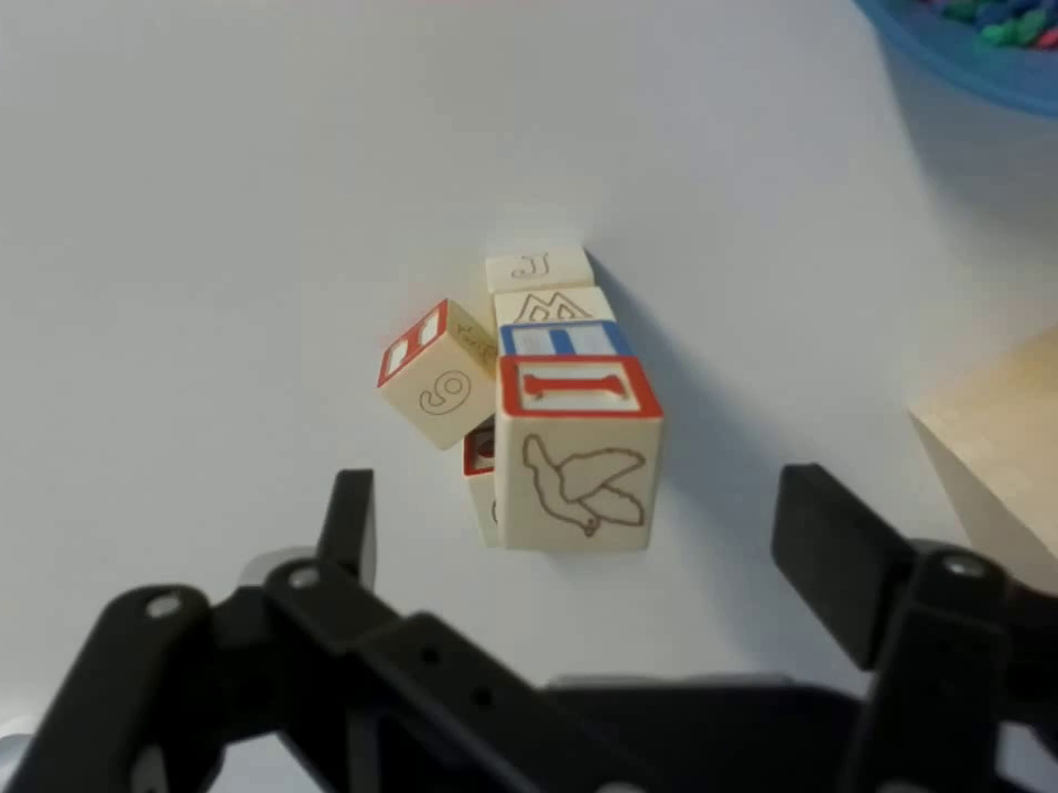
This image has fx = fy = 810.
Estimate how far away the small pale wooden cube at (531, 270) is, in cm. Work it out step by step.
Physical size ≈ 3.0 cm
Endpoints: (486, 274), (590, 265)
Size in pixels = √((590 − 486)² + (274 − 265)²) = 104 px
Distance from the camera = focal length × physical size ÷ size in pixels = 810 × 3.0 ÷ 104 = 23.4 cm
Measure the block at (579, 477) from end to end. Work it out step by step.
Physical size ≈ 4.2 cm
Endpoints: (579, 356), (579, 550)
Size in pixels = 550 − 356 = 194 px
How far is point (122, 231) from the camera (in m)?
0.252
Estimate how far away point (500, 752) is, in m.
0.076
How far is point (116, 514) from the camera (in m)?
0.306
